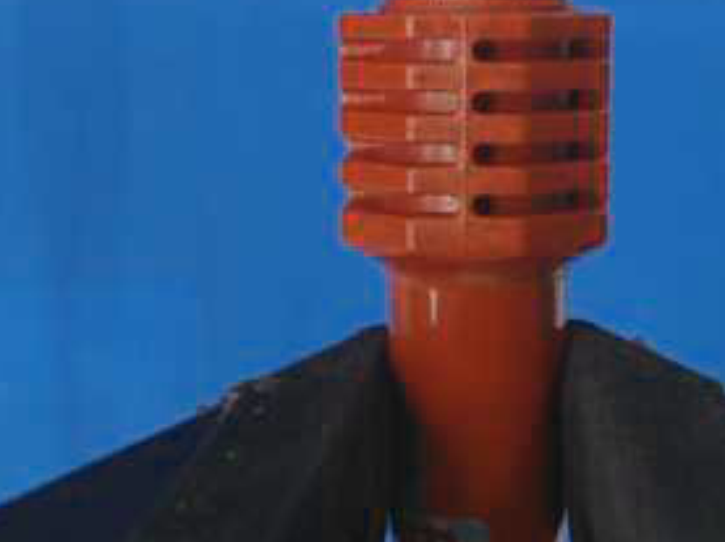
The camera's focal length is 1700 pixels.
### From where the camera stands, is the spot at (598, 200) or the spot at (302, 286) closer?
The spot at (598, 200)

### is the spot at (1, 163) closer than 13 cm to the camera
True or false?
False

### distance camera the spot at (404, 53)
14.7 cm

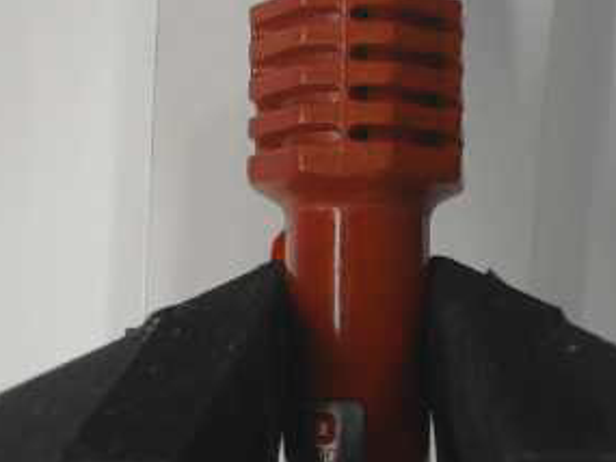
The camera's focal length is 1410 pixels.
### From where the camera stands, is the spot at (547, 443) or the spot at (301, 445) closer?
The spot at (547, 443)

### is the spot at (375, 238) closer than 20 cm to the camera
True or false?
True

### distance camera the spot at (154, 452)
8.6 cm

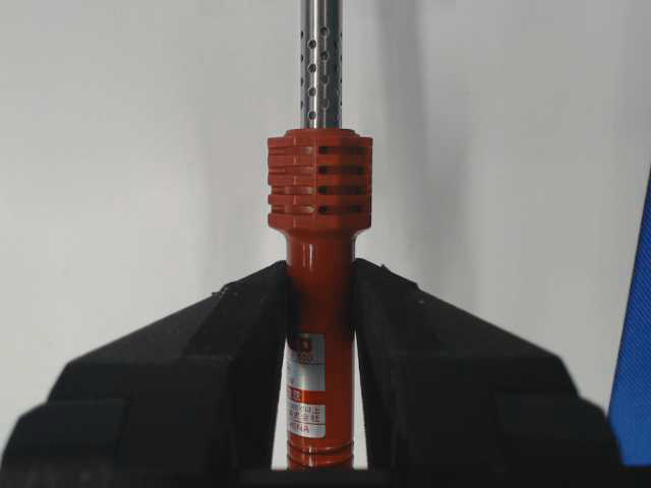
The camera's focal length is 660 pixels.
### From where the camera stands, is the spot at (519, 40) or the spot at (446, 345) closer?
The spot at (446, 345)

### is the spot at (77, 41) closer than 10 cm to the camera
True or false?
False

### distance camera the spot at (76, 102)
19.3 cm

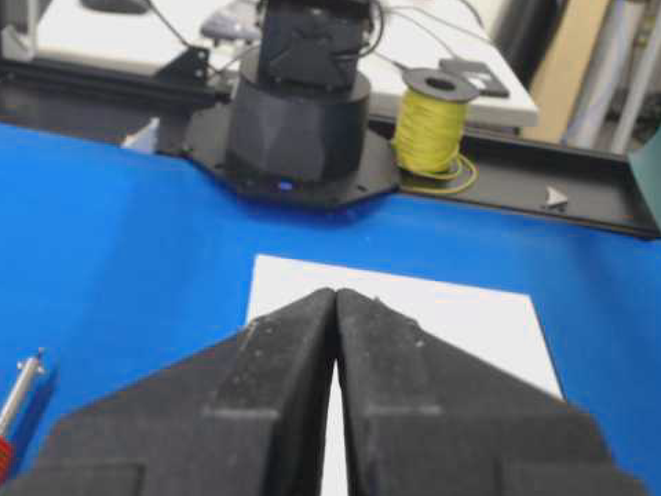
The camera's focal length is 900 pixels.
### From where the camera stands, is the spot at (584, 46) or the spot at (22, 93) closer?
The spot at (22, 93)

### is the spot at (409, 33) closer than 50 cm to the camera
True or false?
False

### distance camera the spot at (438, 314)
67.3 cm

